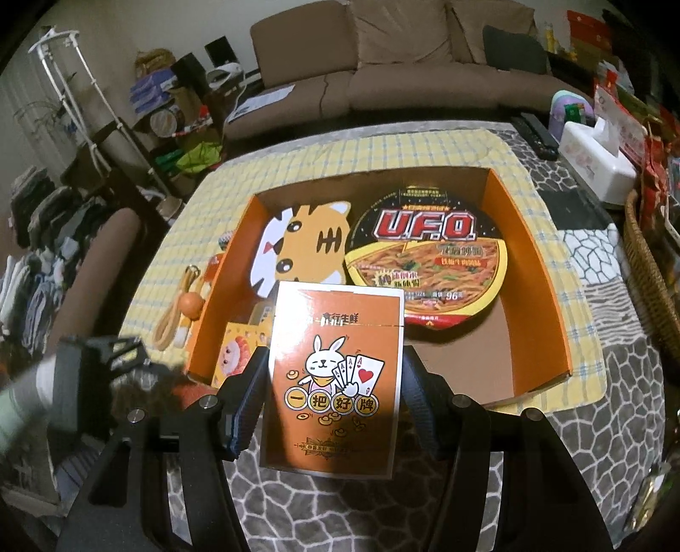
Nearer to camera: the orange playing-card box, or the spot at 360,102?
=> The orange playing-card box.
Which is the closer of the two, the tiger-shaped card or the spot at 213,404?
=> The spot at 213,404.
